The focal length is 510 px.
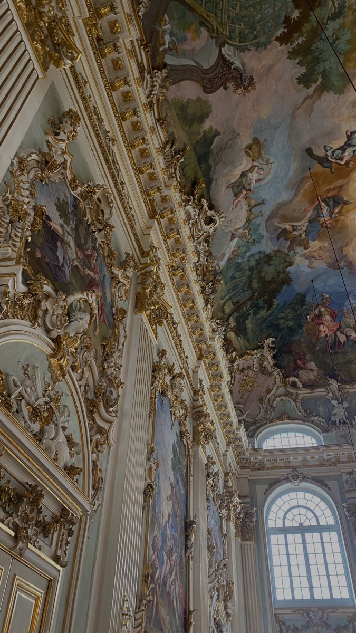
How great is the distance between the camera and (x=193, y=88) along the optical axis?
10.0 meters

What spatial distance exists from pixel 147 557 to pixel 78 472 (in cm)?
266

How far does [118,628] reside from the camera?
5234 millimetres

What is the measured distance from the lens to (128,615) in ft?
18.0

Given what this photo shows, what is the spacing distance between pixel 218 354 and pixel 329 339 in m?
6.39

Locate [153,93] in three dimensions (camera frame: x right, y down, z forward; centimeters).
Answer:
(-38, -352, 805)

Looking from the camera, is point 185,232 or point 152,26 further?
point 185,232

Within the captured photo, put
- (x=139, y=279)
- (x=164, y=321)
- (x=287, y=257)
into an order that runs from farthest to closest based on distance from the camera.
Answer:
(x=287, y=257)
(x=164, y=321)
(x=139, y=279)

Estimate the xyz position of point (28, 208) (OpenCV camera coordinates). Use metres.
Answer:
(-1.35, -0.98, 4.61)

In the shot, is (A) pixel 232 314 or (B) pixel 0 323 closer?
(B) pixel 0 323

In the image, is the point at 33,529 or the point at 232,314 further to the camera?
the point at 232,314

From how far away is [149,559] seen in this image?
22.9ft

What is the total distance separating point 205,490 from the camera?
11.9 metres

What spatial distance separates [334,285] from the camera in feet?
54.3

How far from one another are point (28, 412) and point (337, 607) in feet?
47.2

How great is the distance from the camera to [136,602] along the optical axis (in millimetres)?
6156

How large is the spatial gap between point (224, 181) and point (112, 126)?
15.9 feet

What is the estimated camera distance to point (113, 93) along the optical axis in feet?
24.5

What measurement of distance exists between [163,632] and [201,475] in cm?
466

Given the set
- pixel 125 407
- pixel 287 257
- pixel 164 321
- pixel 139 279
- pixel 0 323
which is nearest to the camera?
pixel 0 323

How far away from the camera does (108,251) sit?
23.1 ft

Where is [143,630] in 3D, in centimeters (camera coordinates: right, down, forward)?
(-42, 375, 610)

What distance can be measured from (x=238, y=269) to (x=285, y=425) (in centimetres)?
714
